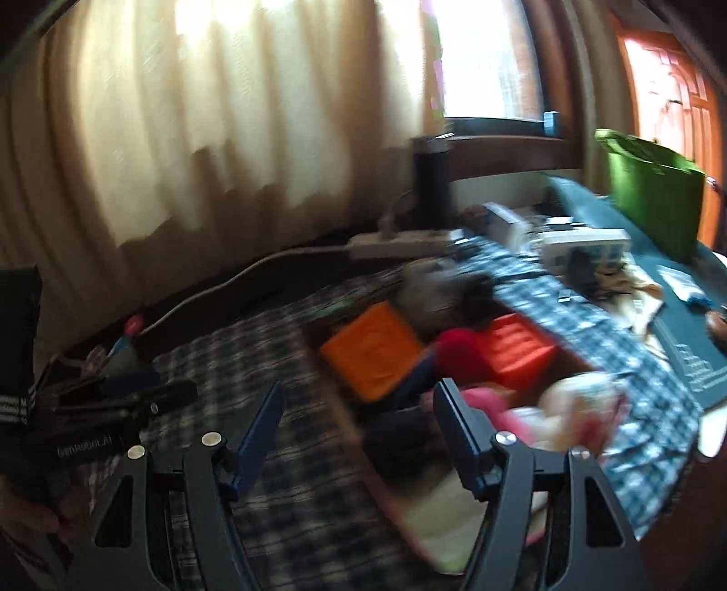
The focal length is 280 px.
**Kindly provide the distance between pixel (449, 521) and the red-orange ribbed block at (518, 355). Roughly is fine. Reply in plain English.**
13 cm or so.

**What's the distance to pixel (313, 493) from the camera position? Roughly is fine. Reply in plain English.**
The depth is 18 cm.

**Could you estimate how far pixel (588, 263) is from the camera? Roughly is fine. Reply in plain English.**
32 cm, roughly.

